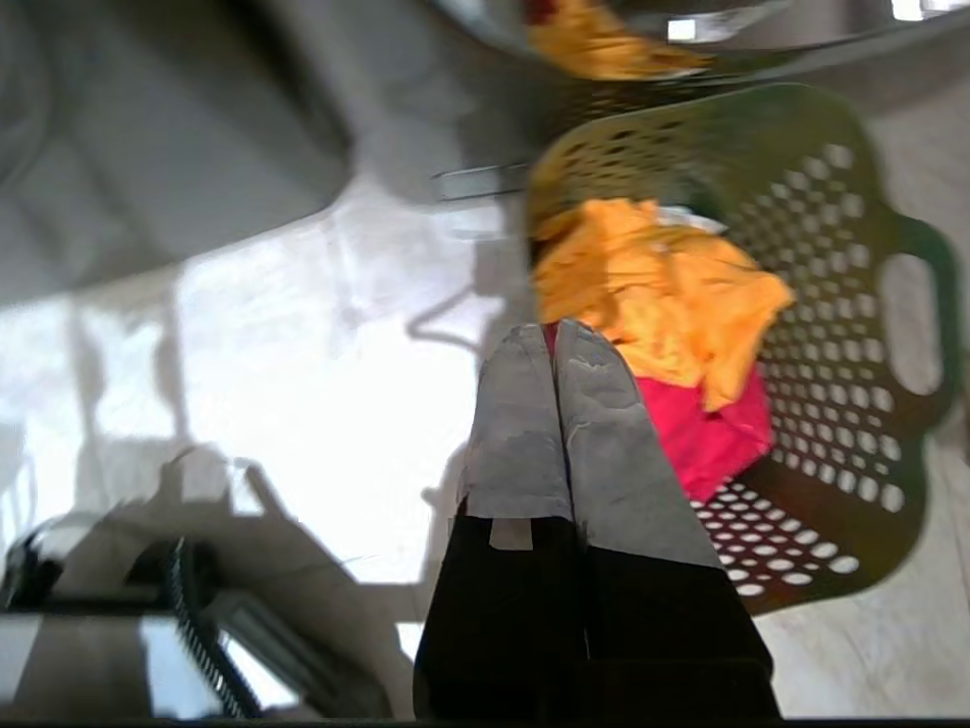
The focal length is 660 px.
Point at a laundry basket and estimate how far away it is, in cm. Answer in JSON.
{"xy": [759, 154], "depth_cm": 58.3}
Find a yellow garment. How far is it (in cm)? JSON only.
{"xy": [659, 283], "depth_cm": 63.0}
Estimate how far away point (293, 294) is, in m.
0.782
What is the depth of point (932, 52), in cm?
53.7
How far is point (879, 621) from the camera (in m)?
0.800
